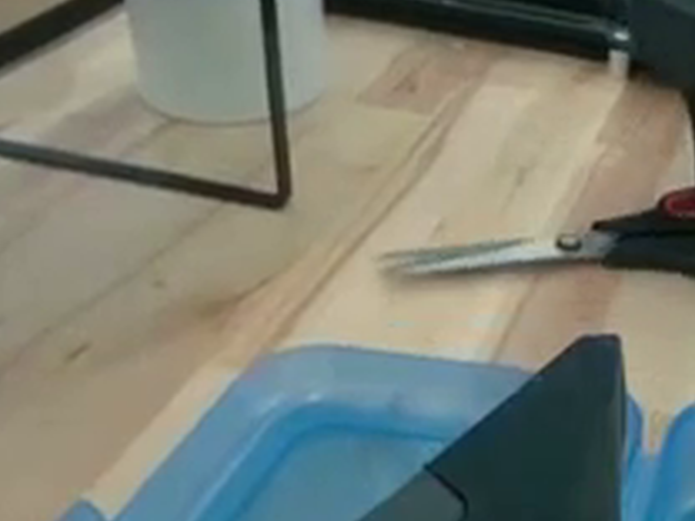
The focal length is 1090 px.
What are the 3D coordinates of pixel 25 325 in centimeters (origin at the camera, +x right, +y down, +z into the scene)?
(-11.6, 2.3, 45.3)

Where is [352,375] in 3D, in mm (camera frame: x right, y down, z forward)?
(4, 40, 394)

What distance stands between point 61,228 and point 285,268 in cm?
10.0

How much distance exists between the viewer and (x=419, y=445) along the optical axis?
1.251 feet

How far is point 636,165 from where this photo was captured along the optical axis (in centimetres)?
53.9

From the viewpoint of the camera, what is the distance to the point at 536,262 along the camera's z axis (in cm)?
47.1

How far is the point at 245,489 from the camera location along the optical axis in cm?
37.1

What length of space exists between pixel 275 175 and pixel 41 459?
164 mm

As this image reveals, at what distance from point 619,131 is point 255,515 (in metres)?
0.308

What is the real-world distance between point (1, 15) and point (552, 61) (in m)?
0.385

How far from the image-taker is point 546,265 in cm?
47.0

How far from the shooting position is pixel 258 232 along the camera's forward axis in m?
0.500

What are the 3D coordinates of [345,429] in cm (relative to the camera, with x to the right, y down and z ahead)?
(0.1, 5.8, 39.1)

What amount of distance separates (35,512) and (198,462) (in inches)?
1.93

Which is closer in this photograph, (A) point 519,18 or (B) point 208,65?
(B) point 208,65

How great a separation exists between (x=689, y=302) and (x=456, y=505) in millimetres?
395

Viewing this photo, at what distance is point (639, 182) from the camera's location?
20.72 inches

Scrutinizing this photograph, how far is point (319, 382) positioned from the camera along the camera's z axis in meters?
0.396

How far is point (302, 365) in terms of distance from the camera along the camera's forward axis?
400 millimetres
